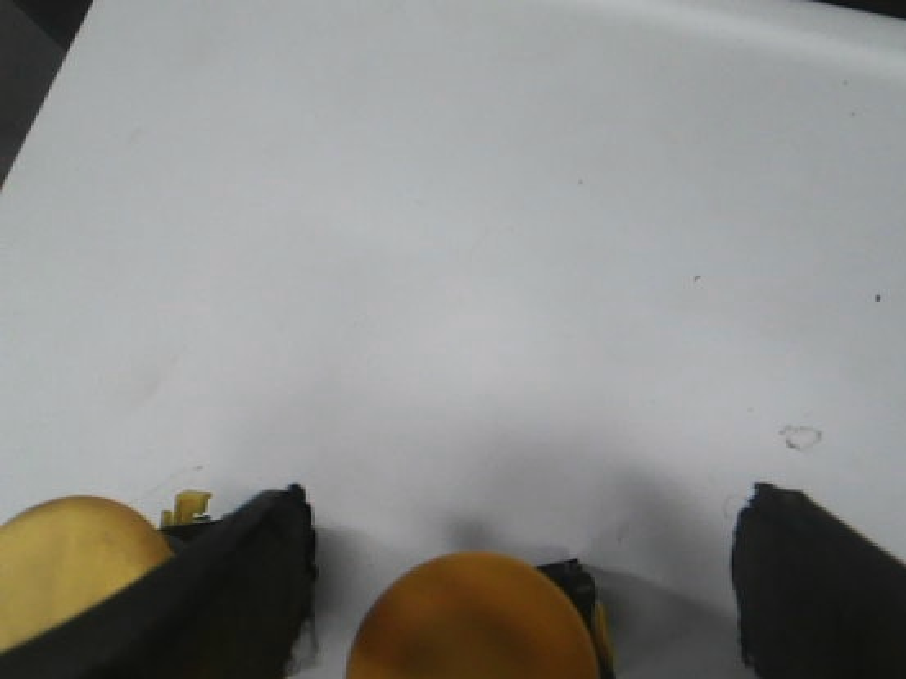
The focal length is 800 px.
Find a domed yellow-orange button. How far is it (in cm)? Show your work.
Location: (471, 668)
Opposite edges: (348, 669), (597, 669)
Span in the image = 597 − 348 = 249 px
Real span ≈ 3.8 cm
Distance from the camera = focal length × real span ÷ span in the image = 800 × 3.8 ÷ 249 = 12.2 cm
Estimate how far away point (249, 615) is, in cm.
9.9
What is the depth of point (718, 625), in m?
0.188
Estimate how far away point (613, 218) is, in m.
0.215
